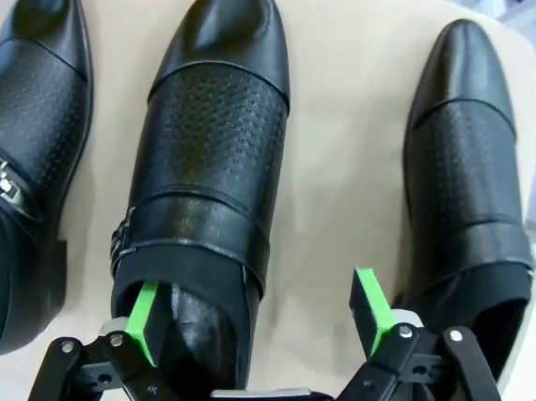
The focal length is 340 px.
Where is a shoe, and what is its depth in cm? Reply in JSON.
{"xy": [193, 234], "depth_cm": 13.3}
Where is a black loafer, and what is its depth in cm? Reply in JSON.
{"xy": [22, 126], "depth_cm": 17.3}
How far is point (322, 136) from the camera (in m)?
0.213
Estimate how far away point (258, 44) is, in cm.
17.5
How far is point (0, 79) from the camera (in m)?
0.173
